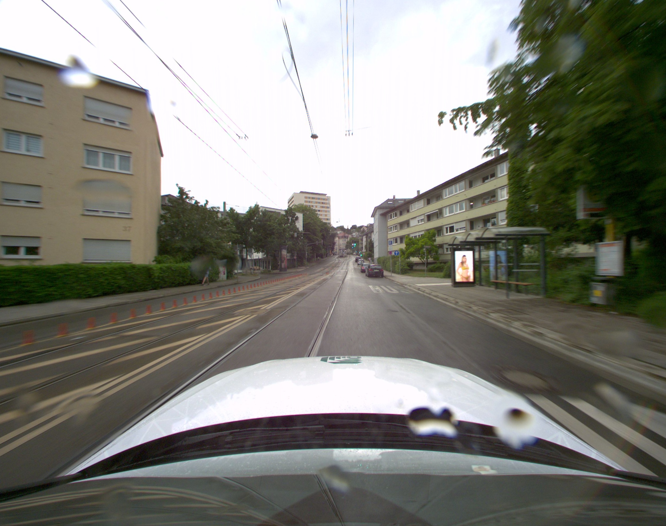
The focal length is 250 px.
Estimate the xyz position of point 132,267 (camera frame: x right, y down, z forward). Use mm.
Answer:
(-11432, 339, 13874)

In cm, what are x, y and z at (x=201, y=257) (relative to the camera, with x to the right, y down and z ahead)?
(-1458, -36, 2664)

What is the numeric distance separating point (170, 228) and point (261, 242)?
1550 cm

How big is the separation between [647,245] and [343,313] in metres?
9.51

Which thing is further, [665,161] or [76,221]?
[76,221]

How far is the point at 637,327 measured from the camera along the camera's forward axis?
16.2 ft

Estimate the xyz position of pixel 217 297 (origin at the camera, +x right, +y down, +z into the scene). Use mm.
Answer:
(-5748, 1700, 11887)

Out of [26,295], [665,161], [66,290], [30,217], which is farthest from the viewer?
[30,217]

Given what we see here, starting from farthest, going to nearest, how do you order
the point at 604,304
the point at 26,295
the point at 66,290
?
the point at 66,290 > the point at 26,295 > the point at 604,304

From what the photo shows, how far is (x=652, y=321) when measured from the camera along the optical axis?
17.4 feet

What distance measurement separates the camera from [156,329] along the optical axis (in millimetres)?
6066

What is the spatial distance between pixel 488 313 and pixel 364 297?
4.84 metres

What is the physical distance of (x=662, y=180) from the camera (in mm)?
4891

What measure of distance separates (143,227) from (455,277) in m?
19.2

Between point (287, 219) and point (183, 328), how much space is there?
52.7 m

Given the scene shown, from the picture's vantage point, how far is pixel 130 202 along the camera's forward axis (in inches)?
614

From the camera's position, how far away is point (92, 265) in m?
14.6

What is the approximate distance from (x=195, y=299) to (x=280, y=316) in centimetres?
542

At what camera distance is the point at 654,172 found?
534cm

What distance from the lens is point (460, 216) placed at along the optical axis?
34615 mm

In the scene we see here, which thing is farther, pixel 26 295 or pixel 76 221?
pixel 76 221

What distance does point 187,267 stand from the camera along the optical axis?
722 inches

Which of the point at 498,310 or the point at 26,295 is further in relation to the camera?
the point at 26,295
